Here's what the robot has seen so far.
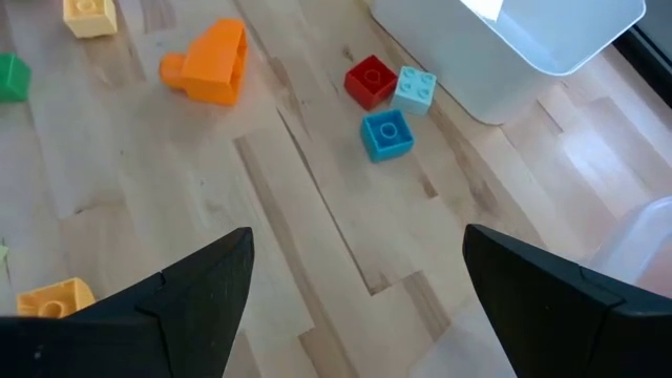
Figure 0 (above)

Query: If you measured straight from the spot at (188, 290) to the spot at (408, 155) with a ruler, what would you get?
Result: 24.2 cm
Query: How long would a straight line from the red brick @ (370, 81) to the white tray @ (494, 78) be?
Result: 9.7 cm
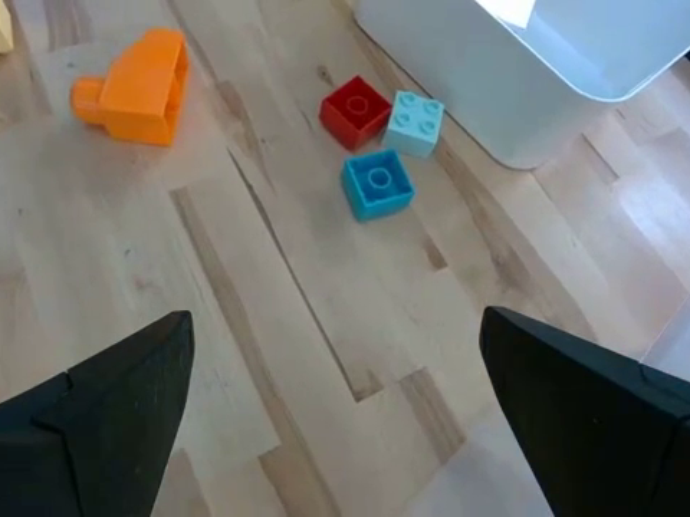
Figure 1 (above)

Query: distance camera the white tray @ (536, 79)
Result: 25.3 cm
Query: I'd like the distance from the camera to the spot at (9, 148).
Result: 26.0 cm
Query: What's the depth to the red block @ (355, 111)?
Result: 29.5 cm
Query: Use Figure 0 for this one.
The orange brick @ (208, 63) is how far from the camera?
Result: 26.0 cm
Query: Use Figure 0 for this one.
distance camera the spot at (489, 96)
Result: 27.5 cm
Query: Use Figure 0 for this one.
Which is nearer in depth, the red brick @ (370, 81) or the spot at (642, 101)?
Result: The red brick @ (370, 81)
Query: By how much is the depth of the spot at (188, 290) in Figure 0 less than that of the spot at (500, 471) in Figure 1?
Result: 18.1 cm
